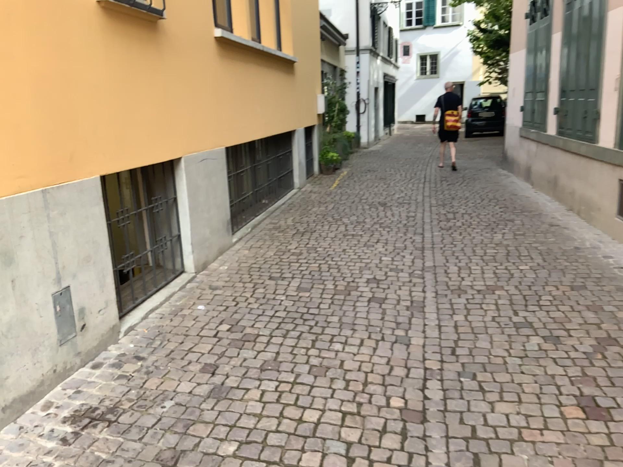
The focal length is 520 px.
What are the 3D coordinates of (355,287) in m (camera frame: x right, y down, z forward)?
(0.39, 0.43, 4.19)

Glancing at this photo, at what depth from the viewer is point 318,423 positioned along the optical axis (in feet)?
8.02

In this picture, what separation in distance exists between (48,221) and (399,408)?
200 centimetres

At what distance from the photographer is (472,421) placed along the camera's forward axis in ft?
8.03

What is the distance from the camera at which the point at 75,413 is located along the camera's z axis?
2.53 m

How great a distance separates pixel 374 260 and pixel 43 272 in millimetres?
2969

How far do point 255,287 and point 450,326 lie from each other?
156 cm

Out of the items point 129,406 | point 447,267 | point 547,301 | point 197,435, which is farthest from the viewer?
point 447,267

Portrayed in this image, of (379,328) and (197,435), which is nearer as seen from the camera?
(197,435)

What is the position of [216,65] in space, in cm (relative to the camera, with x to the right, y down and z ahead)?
(-84, -158, 490)

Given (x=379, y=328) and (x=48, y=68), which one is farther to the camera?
(x=379, y=328)

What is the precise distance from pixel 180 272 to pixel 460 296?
2.30 m

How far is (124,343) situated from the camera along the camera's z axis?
3244 millimetres

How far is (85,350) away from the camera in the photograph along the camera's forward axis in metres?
2.98

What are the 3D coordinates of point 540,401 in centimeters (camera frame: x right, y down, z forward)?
(115, 82, 256)

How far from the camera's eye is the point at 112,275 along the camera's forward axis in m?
3.27

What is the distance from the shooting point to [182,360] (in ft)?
10.0

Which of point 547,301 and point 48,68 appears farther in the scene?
point 547,301

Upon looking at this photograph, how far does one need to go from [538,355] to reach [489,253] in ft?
6.62

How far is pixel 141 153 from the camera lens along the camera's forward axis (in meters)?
3.60

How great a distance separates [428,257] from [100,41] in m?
3.26

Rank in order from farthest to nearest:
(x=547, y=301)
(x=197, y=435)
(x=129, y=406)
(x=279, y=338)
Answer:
(x=547, y=301)
(x=279, y=338)
(x=129, y=406)
(x=197, y=435)

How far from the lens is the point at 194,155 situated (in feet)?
14.7
